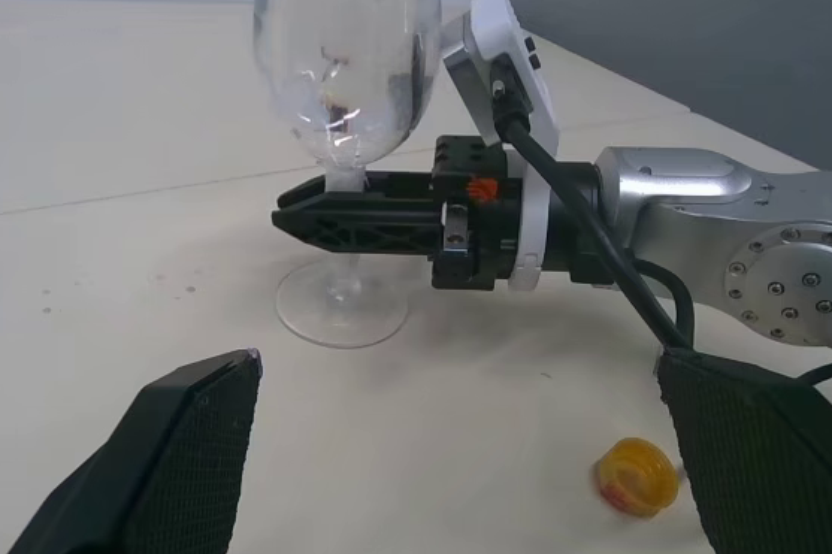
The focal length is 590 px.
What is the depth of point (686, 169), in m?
0.25
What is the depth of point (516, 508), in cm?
24.1
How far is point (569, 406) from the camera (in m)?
0.29
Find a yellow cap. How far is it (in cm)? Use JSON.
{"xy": [637, 474], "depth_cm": 25.1}
